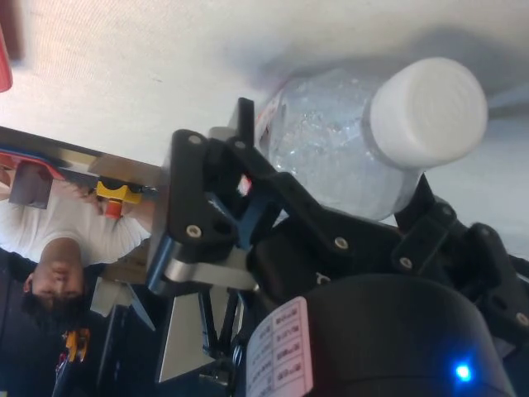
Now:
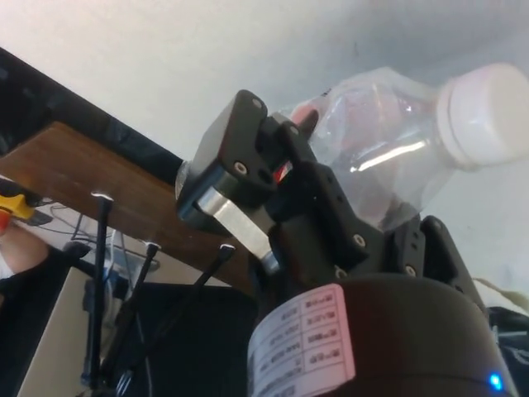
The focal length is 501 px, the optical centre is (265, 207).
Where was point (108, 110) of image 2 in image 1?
[129, 157]
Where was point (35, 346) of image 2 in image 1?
[169, 313]
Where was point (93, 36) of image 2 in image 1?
[70, 121]
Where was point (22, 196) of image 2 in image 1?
[125, 186]
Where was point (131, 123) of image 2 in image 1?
[155, 163]
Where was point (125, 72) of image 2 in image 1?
[118, 138]
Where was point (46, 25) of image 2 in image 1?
[29, 117]
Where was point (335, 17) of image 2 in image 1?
[265, 103]
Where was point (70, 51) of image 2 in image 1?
[63, 129]
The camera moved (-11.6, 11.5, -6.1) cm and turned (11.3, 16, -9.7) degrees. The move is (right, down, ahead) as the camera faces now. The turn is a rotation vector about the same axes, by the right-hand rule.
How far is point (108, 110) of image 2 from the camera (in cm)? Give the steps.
Match in image 1: (129, 157)
Lens distortion: small
With the camera's turn undone = (129, 157) rotated by (-11.3, -16, 9.7) degrees = (-33, 218)
Parallax in x = -33 - 108 = -141 px
Pixels from centre = -33 - 265 = -298 px
Depth = (focal length · move right - pixels from centre · move ahead) / parallax = (501 · (-11.6) - (-298) · (-6.1)) / (-141) = (-5811.6 - 1817.8) / (-141) = -7629.4 / (-141) = 54.1 cm
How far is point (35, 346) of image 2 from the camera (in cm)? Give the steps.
Match in image 1: (169, 313)
Lens distortion: small
With the camera's turn undone = (169, 313) rotated by (-11.3, -16, 9.7) degrees = (-30, 406)
Parallax in x = -30 - 35 = -65 px
Pixels from centre = -30 - 265 = -295 px
Depth = (focal length · move right - pixels from centre · move ahead) / parallax = (501 · (-11.6) - (-295) · (-6.1)) / (-65) = (-5811.6 - 1799.5) / (-65) = -7611.1 / (-65) = 117.1 cm
